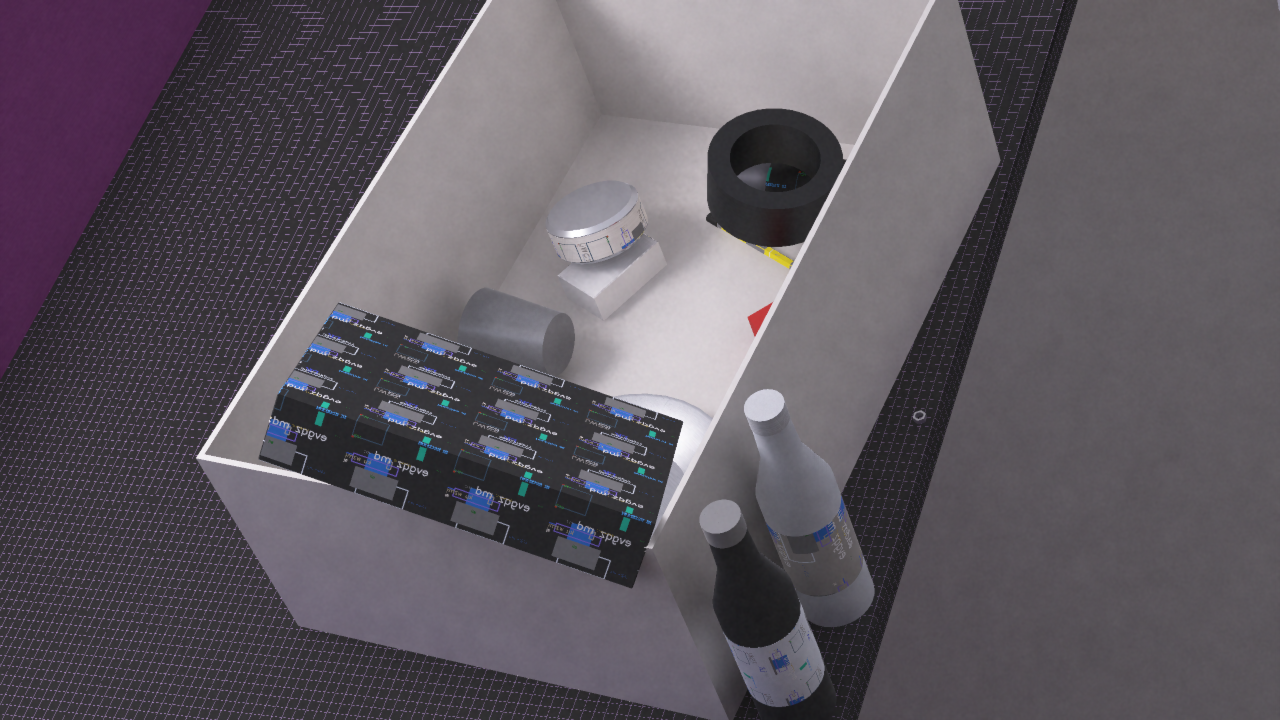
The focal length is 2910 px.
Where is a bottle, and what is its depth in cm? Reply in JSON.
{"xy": [807, 518], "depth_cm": 213.7}
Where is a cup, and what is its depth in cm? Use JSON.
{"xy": [517, 331], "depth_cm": 244.3}
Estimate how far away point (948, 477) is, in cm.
337.0
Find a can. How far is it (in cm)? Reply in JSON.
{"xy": [596, 222], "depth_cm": 248.5}
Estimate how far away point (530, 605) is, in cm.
218.6
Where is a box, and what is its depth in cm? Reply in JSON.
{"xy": [475, 443], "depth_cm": 206.8}
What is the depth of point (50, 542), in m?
2.530
